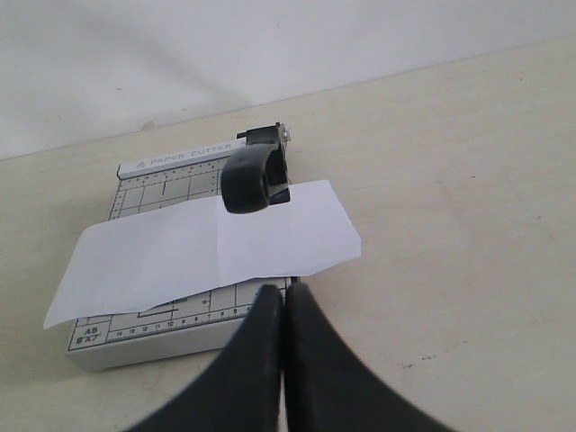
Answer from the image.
**Farther one, pixel (319, 413) or the point located at (254, 175)? Format: JSON**
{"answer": "point located at (254, 175)"}

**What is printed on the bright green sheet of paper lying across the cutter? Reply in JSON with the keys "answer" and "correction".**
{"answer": null, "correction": "The sheet is white, not bright green, and no printing can be seen on it."}

**Next, the distance between pixel (172, 403) and the point located at (254, 175). Measure in centimeters. Format: JSON**
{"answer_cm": 11.6}

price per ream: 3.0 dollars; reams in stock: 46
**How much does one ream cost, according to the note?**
One ream costs 3.0 dollars.

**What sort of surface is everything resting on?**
a pale wooden tabletop

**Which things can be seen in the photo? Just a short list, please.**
paper cutter, white paper, table, wall, dark pointed shape

